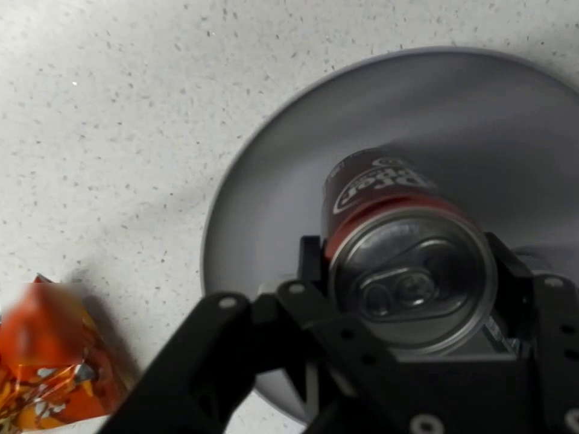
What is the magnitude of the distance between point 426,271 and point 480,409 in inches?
2.40

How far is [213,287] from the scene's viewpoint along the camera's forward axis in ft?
0.90

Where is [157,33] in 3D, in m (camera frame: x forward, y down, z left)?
(0.231, -0.094, 0.067)

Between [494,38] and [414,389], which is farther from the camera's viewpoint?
[494,38]

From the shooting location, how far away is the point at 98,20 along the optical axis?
230 mm

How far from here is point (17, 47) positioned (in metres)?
0.24

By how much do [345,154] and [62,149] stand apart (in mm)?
158

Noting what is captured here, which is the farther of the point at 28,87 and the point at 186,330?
the point at 28,87

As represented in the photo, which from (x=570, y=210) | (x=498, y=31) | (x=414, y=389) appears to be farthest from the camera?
(x=570, y=210)

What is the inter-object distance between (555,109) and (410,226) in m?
0.16

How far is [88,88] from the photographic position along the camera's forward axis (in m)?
0.24

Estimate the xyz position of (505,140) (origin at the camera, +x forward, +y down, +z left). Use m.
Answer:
(0.241, -0.043, -0.121)

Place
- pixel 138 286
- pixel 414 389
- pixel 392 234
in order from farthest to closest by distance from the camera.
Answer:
pixel 138 286
pixel 392 234
pixel 414 389

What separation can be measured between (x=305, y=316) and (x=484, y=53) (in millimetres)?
187

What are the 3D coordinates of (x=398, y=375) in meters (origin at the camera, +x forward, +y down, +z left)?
(0.081, 0.029, -0.020)

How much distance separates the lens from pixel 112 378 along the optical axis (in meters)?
0.28

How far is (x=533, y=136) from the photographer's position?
239 millimetres

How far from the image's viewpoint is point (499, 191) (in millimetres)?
252

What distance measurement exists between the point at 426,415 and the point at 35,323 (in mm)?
243

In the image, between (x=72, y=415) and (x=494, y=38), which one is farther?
(x=72, y=415)

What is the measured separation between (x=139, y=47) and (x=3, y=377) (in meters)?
0.19

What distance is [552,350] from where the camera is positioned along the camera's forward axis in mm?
87

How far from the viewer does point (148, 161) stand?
0.26 m
